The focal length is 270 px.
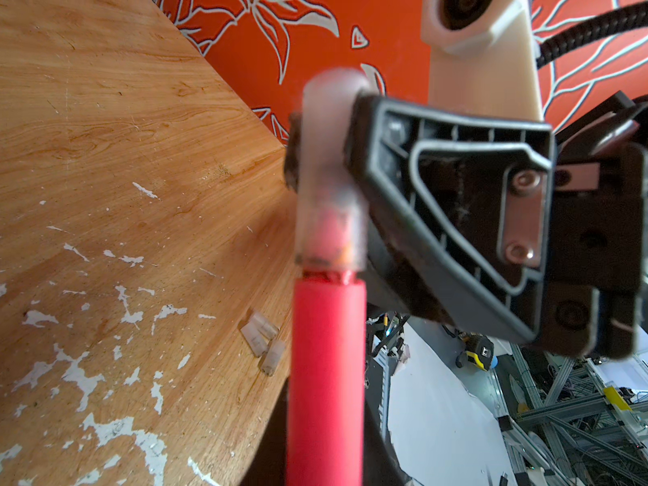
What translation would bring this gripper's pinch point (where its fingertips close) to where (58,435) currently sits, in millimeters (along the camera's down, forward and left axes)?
(69, 80, 169)

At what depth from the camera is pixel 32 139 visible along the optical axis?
25.2 cm

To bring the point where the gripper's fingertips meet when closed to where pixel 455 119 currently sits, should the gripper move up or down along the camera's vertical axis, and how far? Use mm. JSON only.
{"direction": "up", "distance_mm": 75}

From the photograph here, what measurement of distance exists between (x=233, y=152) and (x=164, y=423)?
1.273 ft

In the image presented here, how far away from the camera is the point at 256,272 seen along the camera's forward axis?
36.7cm

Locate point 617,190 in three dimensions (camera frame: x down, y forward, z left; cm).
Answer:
(-1.6, 9.0, -9.4)

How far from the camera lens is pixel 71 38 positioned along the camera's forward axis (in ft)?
1.147

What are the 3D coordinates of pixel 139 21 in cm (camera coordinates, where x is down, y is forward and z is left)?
(-38.6, 48.4, 34.5)

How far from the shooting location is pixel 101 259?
0.799ft

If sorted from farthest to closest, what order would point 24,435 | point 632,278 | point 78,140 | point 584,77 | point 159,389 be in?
point 584,77 > point 78,140 > point 159,389 > point 24,435 > point 632,278

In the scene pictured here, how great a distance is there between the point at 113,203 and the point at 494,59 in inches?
13.21

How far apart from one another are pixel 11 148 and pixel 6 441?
0.226m

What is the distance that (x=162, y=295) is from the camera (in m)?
0.265

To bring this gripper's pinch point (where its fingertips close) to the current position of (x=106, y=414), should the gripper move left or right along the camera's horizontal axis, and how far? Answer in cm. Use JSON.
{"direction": "left", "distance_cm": 15.3}

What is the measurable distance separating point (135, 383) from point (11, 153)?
0.734 feet

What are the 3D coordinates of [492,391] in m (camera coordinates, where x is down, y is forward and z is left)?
(0.352, 0.719, -0.426)

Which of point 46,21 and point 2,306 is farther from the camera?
point 46,21

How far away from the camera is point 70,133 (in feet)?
0.926

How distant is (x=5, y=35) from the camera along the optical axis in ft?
0.941

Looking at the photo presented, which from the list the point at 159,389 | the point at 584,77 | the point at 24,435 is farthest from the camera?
the point at 584,77

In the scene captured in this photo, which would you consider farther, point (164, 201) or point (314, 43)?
point (314, 43)

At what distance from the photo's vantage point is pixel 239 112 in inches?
22.32

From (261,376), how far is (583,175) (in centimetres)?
29.8

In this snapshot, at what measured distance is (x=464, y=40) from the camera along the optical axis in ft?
0.367

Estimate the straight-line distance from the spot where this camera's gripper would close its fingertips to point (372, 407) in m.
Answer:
0.344

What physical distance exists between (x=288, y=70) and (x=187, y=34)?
27.2 cm

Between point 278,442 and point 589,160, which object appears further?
point 589,160
